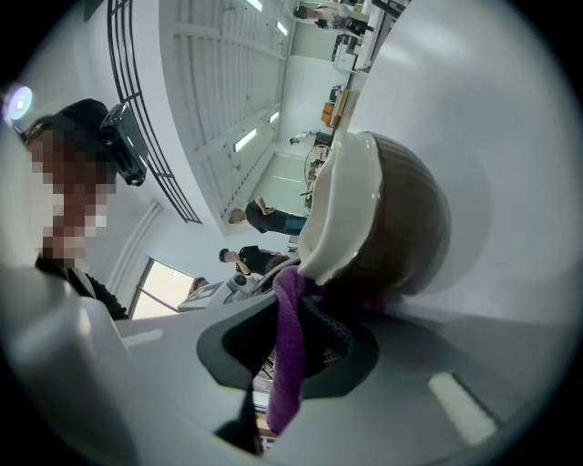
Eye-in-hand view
Q1. Tell me the distance from the viewpoint to the spot at pixel (171, 228). Use meters. Just the number.
A1. 2.96

Q2. depth from camera for the spot at pixel (186, 259)
Use meters. Just the number.
A2. 2.81

Q3. Depth of the spot at pixel (296, 223) from the viewer? Use meters. Just the number.
A3. 2.12

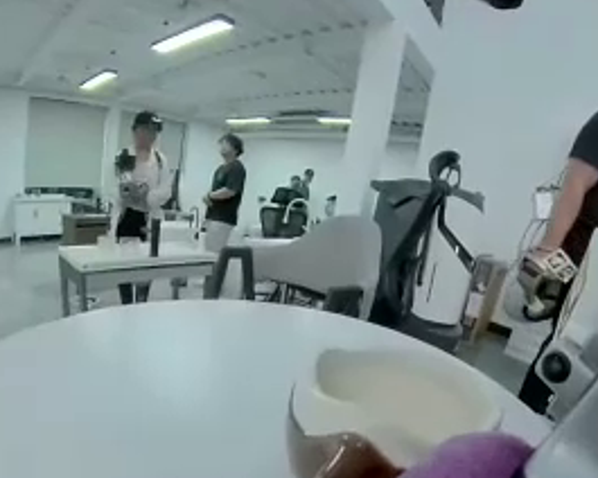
Q4. Tell me the distance from the viewpoint to the spot at pixel (163, 262). Use meters. Just the number.
A4. 1.49

Q5. depth from camera for the spot at pixel (122, 269)
Use meters. Just the number.
A5. 1.35

Q6. Depth of the spot at pixel (339, 249) from the viewer? Use meters. Just the number.
A6. 1.14

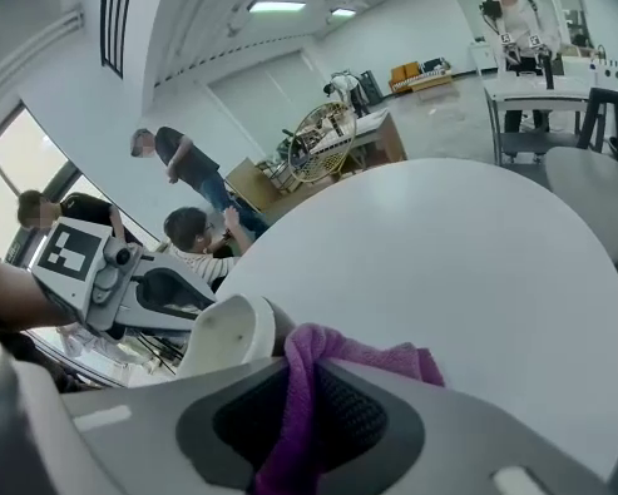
Q7. Tell me the distance from the viewpoint to the spot at pixel (314, 318). Use meters. Just the number.
A7. 0.19

Q8. depth from camera for the spot at pixel (158, 321)
Use meters. Just the number.
A8. 0.15

Q9. Depth of the spot at pixel (337, 270) from the viewer? Use meters. Just the number.
A9. 0.21

